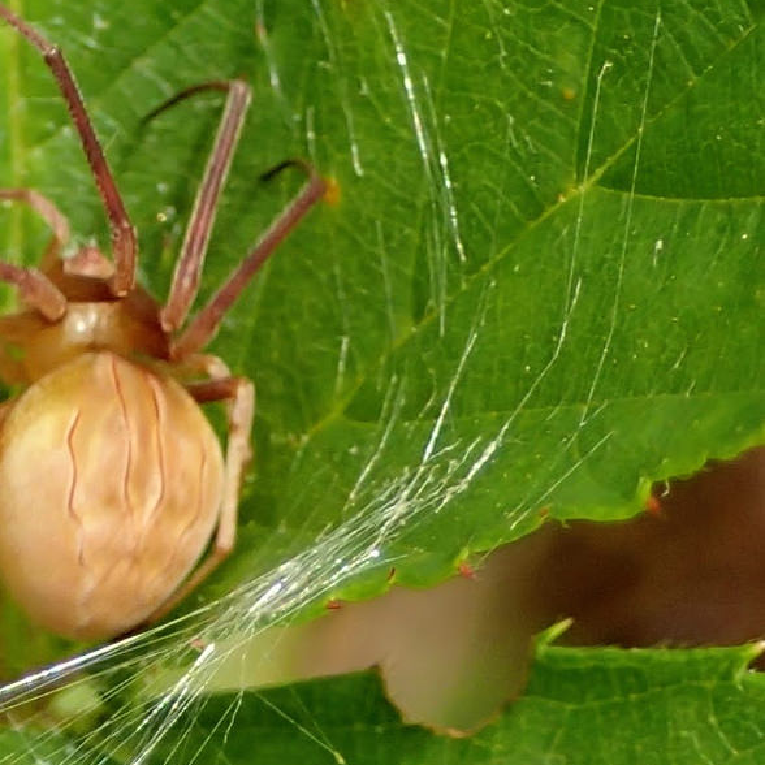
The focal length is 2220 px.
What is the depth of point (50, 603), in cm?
4.8
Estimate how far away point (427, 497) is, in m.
0.046
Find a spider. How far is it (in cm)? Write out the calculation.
Location: (98, 397)
Endpoints: (29, 24), (98, 636)
Span in the image = √((98 − 29)² + (636 − 24)²) = 616 px
Real span ≈ 1.4 cm
Depth = focal length × real span / span in the image = 2220 × 1.4 / 616 = 5.0 cm
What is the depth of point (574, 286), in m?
0.045
